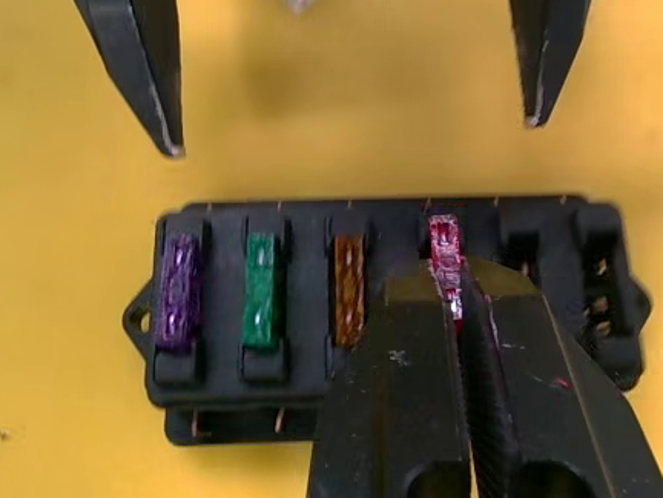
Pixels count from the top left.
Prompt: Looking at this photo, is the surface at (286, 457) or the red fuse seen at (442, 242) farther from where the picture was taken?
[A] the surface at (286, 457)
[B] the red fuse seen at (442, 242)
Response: A

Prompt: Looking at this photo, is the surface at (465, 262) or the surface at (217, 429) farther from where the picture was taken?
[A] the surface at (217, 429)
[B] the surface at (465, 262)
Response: A

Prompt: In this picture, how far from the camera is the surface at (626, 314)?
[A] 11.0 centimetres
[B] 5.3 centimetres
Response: A

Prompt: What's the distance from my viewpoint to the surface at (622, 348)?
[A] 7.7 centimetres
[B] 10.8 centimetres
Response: B

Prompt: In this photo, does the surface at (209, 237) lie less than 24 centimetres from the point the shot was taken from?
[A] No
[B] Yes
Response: B

